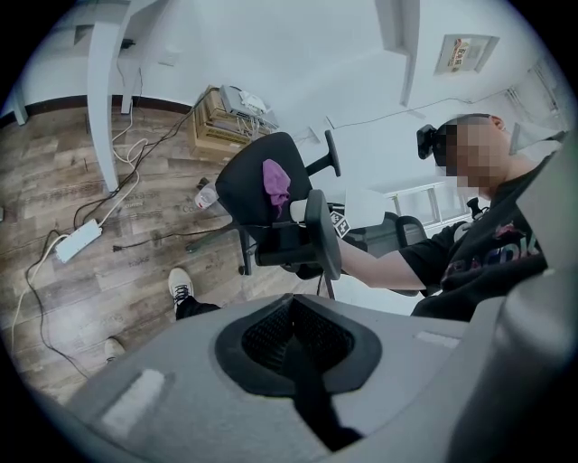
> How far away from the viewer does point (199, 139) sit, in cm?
62.4 centimeters
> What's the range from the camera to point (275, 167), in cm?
41.1 centimeters
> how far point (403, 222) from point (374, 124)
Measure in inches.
40.8 inches
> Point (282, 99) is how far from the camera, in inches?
30.8 inches
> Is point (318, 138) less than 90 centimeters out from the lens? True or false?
false
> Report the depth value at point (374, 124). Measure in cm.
101.3 centimeters
